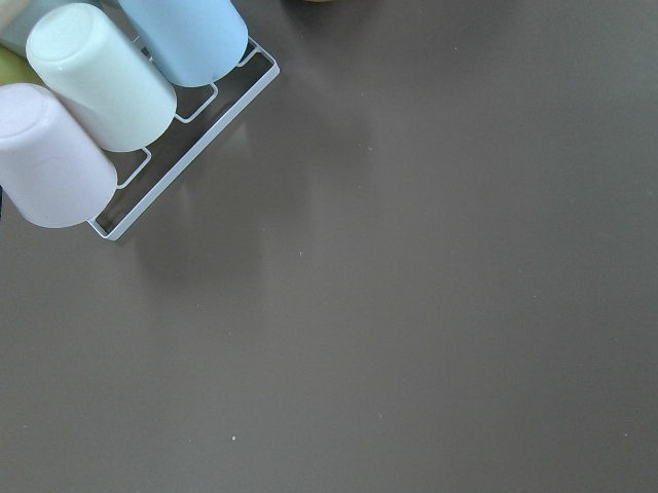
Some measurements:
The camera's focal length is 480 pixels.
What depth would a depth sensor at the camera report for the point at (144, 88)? About 33.8 cm.
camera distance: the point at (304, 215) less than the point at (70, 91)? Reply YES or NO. NO.
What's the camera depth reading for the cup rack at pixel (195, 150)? About 44.5 cm.
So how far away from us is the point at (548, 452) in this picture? About 36.0 cm.
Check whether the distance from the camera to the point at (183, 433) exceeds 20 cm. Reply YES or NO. YES.
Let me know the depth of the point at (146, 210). About 44.8 cm.
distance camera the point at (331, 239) About 41.5 cm.
